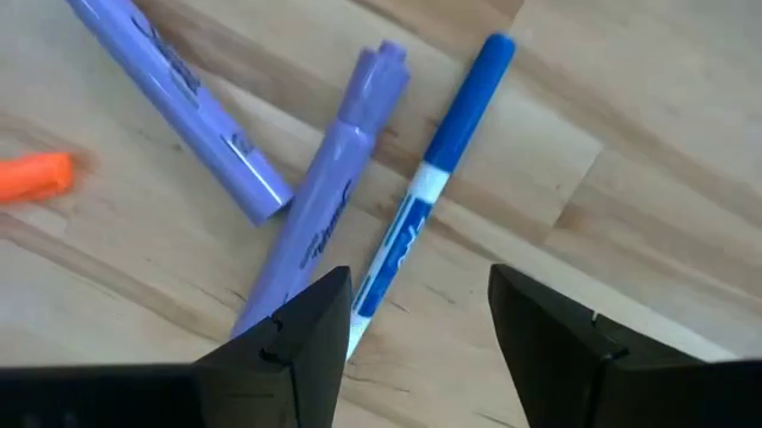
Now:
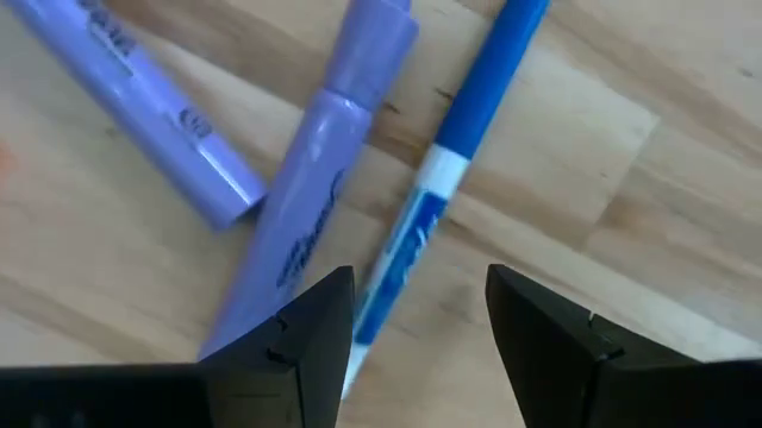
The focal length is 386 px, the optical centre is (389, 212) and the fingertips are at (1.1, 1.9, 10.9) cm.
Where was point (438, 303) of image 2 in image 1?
[425, 285]
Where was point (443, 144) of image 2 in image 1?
[430, 161]
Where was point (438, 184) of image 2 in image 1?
[426, 193]
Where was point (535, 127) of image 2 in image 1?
[502, 148]
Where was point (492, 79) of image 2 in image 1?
[467, 112]
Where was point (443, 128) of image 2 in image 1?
[430, 149]
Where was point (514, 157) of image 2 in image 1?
[487, 171]
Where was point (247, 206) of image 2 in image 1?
[279, 206]
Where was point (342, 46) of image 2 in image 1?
[353, 90]
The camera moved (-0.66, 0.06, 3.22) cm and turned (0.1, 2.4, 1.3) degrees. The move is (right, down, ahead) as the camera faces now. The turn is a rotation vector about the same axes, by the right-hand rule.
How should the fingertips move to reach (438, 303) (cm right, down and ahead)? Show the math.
In image 1: (425, 285)
Lens distortion: small
Without the rotation = (425, 285) rotated by (-0.1, -2.4, -1.3) degrees = (410, 285)
Disparity in x = 410 - 438 = -28 px
Pixels from centre = 410 - 389 = 21 px
Depth = (focal length * move right - pixels from centre * move ahead) / disparity = (386 * (-0.66) - 21 * 3.22) / (-28) = (-254.76 - 67.62) / (-28) = -322.38 / (-28) = 11.5 cm
Right of the camera = (x - centre x) * depth / focal length = (438 - 389) * 11.5 / 386 = 1.5 cm
Down from the camera = (y - centre y) * depth / focal length = (303 - 212) * 11.5 / 386 = 2.7 cm
From the fingertips = (right, down, depth) - fingertips = (1.5, 2.7, 11.5) - (1.1, 1.9, 10.9) = (0.4, 0.8, 0.6) cm
Between the fingers? maybe
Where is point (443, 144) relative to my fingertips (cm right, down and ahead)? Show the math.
In image 1: (430, 161)
Lens distortion: small
Without the rotation = (430, 161) rotated by (-0.1, -2.4, -1.3) degrees = (413, 161)
Disparity in x = 413 - 443 = -30 px
Pixels from centre = 413 - 389 = 24 px
Depth = (focal length * move right - pixels from centre * move ahead) / disparity = (386 * (-0.66) - 24 * 3.22) / (-30) = (-254.76 - 77.28) / (-30) = -332.04 / (-30) = 11.1 cm
Right of the camera = (x - centre x) * depth / focal length = (443 - 389) * 11.1 / 386 = 1.6 cm
Down from the camera = (y - centre y) * depth / focal length = (144 - 212) * 11.1 / 386 = -2.0 cm
From the fingertips = (right, down, depth) - fingertips = (1.6, -2.0, 11.1) - (1.1, 1.9, 10.9) = (0.5, -3.9, 0.2) cm
Between the fingers? no
